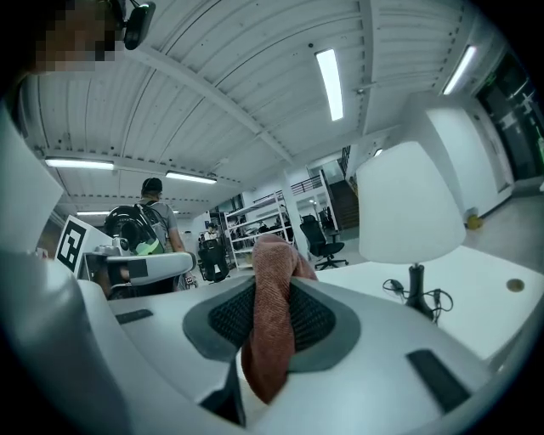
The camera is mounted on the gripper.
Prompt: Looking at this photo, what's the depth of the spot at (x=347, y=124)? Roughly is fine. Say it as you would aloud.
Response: Two hundred thirty-six centimetres.

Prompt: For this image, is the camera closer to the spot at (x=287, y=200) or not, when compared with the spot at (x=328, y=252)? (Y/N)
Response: N.

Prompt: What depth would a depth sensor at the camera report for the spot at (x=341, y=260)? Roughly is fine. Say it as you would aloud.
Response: Two hundred twenty-six centimetres.

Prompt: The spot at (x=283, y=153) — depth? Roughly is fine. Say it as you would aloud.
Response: Two hundred ninety-one centimetres.

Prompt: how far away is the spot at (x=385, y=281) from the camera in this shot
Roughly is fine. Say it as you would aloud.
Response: Thirty-five centimetres.

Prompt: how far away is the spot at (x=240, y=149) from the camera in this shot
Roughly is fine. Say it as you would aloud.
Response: Two hundred sixty-nine centimetres.

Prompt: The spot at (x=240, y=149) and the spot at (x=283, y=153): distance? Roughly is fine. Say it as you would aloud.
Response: One hundred centimetres.

